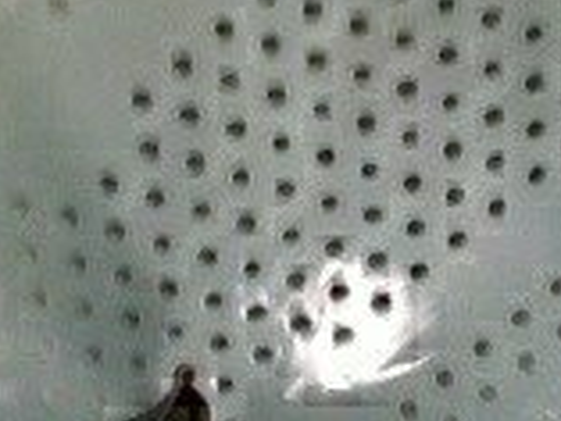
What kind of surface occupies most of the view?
A pale grey surface with rows of dark, hole-like spots
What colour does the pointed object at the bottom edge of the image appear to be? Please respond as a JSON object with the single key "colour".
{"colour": "dark reddish-brown"}
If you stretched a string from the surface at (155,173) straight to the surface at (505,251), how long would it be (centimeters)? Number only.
6.2
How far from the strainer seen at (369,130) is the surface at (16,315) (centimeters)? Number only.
6.9
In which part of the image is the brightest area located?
The lower half, right of centre
